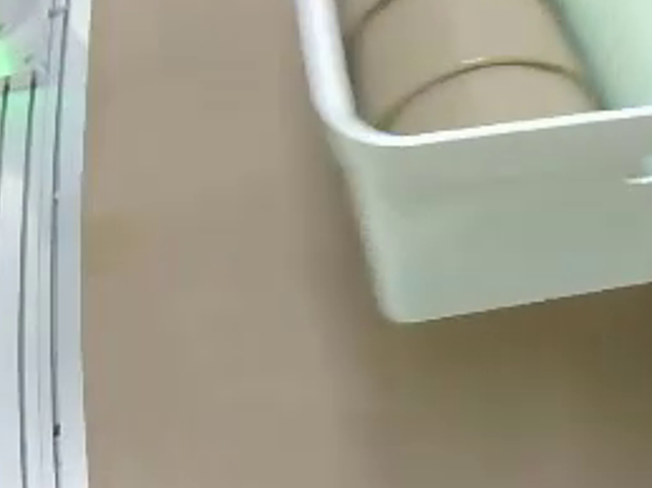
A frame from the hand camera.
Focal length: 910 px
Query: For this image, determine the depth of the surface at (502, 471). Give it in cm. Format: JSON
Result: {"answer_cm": 52.7}
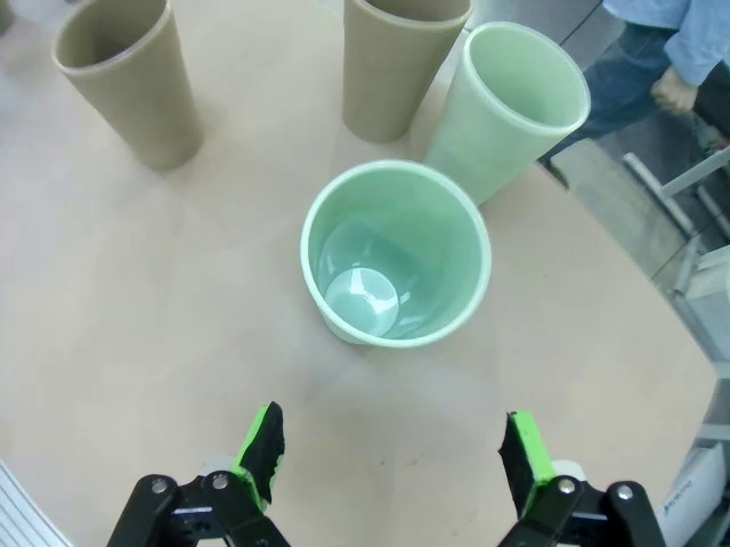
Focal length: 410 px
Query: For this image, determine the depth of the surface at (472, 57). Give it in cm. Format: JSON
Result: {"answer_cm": 22.6}
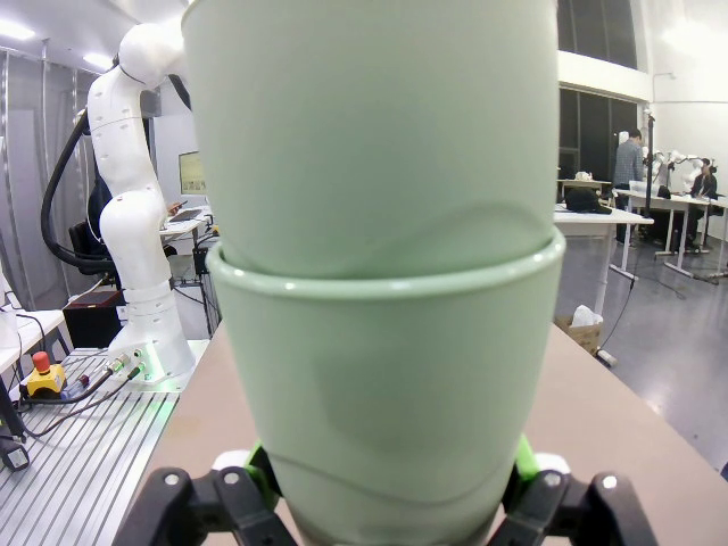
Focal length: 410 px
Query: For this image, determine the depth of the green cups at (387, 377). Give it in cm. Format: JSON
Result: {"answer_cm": 6.7}
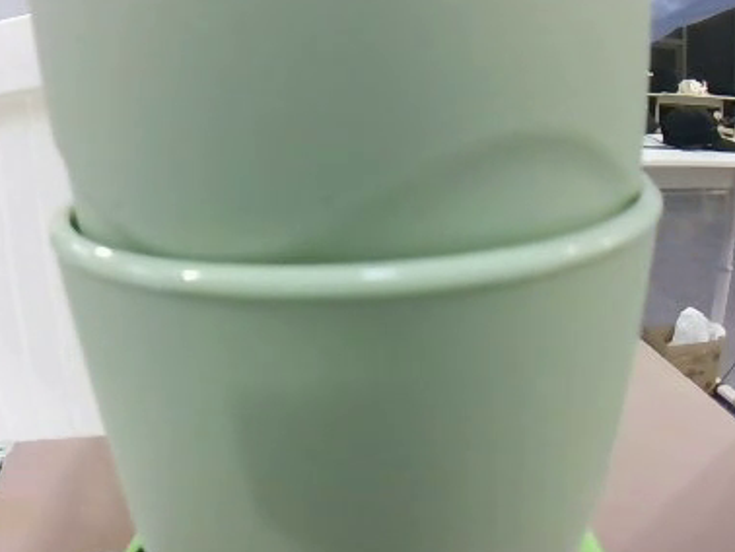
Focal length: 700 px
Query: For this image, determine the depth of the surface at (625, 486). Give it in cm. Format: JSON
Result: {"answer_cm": 46.0}
